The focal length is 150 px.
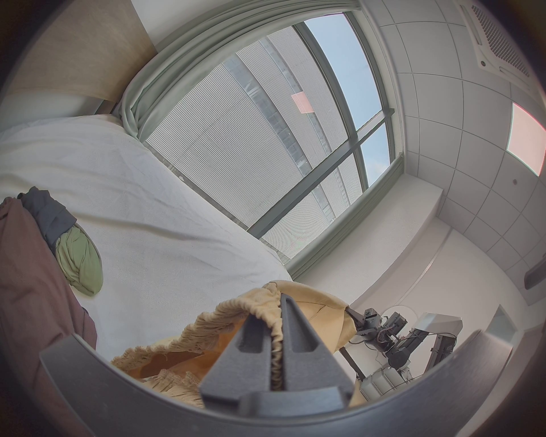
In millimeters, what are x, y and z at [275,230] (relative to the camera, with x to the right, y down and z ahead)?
(32, 129, 1635)

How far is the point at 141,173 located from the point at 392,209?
9.300 ft

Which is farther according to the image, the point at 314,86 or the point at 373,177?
the point at 373,177

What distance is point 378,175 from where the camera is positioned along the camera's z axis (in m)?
2.03

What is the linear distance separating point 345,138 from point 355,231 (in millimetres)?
1332

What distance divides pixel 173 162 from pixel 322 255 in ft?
6.78

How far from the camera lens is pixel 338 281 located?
71.41 inches

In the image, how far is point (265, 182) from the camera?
1.42m

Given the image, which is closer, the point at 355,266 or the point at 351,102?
the point at 351,102

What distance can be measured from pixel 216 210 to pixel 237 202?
31.0cm

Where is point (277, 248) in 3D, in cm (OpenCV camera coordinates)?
(7.1, 37.3, 180.8)

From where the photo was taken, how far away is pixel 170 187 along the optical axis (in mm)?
725

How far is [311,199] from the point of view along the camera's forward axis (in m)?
1.65

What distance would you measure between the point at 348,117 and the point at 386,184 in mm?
1289

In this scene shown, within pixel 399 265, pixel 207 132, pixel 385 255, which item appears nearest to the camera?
pixel 207 132

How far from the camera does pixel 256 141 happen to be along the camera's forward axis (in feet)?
3.84

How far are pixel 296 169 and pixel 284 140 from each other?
332 mm

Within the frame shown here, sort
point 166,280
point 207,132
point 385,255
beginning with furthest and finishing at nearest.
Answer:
point 385,255 > point 207,132 > point 166,280

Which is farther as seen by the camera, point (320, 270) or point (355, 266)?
point (320, 270)

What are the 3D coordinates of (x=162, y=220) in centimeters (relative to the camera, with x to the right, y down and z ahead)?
(-42.2, 0.6, 48.6)

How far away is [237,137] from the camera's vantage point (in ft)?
3.56

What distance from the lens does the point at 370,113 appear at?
147.8 cm

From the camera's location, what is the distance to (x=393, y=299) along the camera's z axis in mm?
1738
